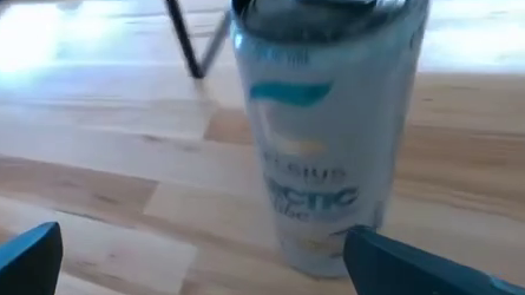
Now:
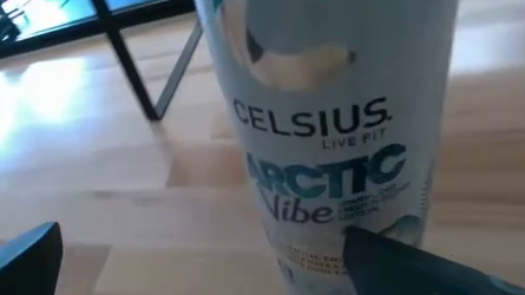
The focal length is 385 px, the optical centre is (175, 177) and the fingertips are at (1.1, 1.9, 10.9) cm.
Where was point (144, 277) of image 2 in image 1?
[181, 209]
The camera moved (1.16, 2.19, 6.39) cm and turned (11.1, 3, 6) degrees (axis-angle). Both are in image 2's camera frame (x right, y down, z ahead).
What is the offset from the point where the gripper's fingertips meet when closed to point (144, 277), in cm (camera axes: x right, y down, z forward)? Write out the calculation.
In image 1: (181, 209)
Lens distortion: small
Corrected for the turn = (181, 209) rotated by (-11.1, -3, -6) degrees = (168, 286)
Parallax in x = 168 − 144 = 24 px
Pixels from centre = 168 − 175 = -7 px
Depth = (focal length × move right − pixels from centre × move ahead) ÷ parallax = (385 × 1.16 − (-7) × 6.39) ÷ 24 = (446.6 − (-44.73)) ÷ 24 = 491.33 ÷ 24 = 20.5 cm
Right of the camera = (x − centre x) × depth ÷ focal length = (144 − 175) × 20.5 ÷ 385 = -1.7 cm
Down from the camera = (y − centre y) × depth ÷ focal length = (277 − 177) × 20.5 ÷ 385 = 5.3 cm
Offset = (right, down, depth) − fingertips = (-1.7, 5.3, 20.5) − (1.1, 1.9, 10.9) = (-2.8, 3.4, 9.6) cm
If I closed now, would that point be between the fingertips? no
